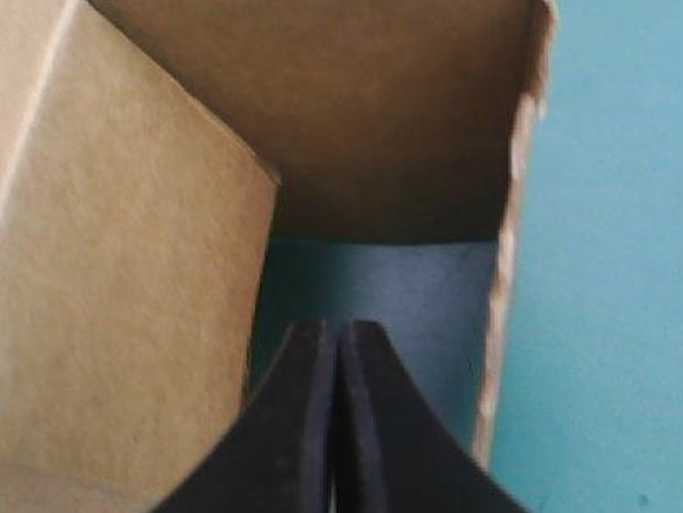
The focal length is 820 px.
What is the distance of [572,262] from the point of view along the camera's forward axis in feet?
1.096

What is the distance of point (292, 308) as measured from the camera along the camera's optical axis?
34.8cm

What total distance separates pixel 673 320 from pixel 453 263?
0.086 m

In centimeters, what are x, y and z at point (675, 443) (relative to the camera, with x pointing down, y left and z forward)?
(6.9, -12.4, 32.2)

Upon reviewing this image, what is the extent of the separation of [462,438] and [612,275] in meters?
0.087

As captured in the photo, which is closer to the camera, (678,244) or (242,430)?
(242,430)

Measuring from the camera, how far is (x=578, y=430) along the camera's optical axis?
1.073 feet

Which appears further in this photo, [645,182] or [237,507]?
[645,182]

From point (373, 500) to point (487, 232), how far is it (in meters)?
0.248

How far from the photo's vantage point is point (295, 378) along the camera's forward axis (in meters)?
0.101

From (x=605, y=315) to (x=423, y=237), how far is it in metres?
0.077

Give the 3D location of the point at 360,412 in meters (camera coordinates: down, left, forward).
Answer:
(0.017, -0.002, 0.095)

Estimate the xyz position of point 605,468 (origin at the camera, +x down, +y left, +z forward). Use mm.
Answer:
(79, -99, 324)

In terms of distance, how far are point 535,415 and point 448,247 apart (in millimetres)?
72

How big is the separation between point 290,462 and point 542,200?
0.272 metres

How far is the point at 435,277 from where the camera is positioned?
0.341 m

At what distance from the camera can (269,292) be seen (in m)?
0.351

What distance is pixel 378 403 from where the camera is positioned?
9.6 centimetres

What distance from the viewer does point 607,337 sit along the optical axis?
32.9 centimetres

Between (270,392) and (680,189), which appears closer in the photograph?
(270,392)

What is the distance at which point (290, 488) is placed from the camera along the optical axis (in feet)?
0.259
